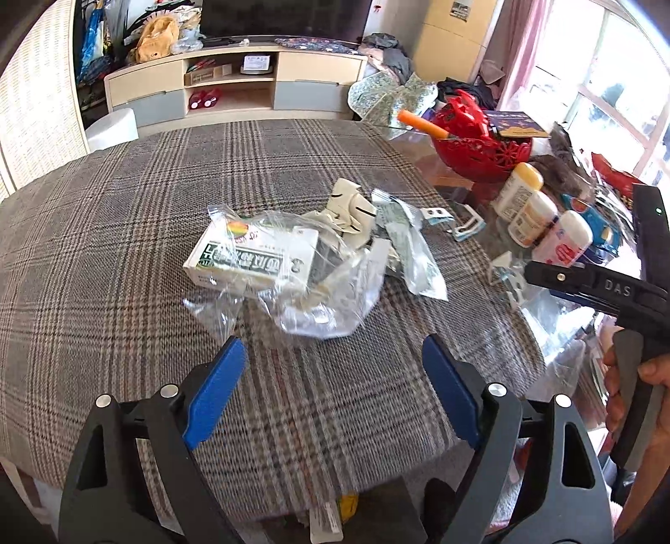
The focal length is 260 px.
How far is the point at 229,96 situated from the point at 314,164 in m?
1.49

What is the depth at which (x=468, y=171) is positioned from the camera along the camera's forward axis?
1.271 ft

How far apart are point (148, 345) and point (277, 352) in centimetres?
10.5

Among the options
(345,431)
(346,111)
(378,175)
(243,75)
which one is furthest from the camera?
(346,111)

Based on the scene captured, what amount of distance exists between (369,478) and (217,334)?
0.15 m

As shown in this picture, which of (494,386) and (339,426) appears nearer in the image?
(494,386)

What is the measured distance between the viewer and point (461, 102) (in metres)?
0.40

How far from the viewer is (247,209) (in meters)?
0.26

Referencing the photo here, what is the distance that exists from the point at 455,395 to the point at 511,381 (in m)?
0.18

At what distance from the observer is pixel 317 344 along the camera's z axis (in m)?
0.19

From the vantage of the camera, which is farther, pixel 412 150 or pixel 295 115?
pixel 295 115

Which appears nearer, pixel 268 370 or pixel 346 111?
pixel 268 370

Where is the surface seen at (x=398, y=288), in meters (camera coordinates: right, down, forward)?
(0.058, 0.018, 0.232)

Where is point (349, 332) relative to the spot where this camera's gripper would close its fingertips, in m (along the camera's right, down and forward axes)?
(0.011, 0.011, 0.057)

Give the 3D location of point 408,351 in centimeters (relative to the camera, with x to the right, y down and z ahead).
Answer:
(5.9, 6.6, 19.5)

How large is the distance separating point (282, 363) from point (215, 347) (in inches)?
1.99

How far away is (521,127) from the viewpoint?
0.33m

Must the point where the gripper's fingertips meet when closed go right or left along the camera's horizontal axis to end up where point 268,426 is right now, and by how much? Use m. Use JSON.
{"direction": "left", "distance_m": 0.044}

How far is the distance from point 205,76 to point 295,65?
502 millimetres

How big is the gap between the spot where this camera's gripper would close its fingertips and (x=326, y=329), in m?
0.05

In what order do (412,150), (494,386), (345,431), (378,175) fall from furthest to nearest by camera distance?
(412,150), (378,175), (345,431), (494,386)

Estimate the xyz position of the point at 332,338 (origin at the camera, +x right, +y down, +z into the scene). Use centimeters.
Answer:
(-0.3, 5.2, 19.1)

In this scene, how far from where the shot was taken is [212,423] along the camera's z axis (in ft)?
0.23

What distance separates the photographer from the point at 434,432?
15.6 centimetres

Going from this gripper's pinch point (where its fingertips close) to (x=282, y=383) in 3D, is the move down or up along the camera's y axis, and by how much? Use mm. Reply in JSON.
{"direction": "down", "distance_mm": 44}

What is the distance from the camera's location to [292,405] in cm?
15.6

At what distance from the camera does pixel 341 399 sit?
6.45 inches
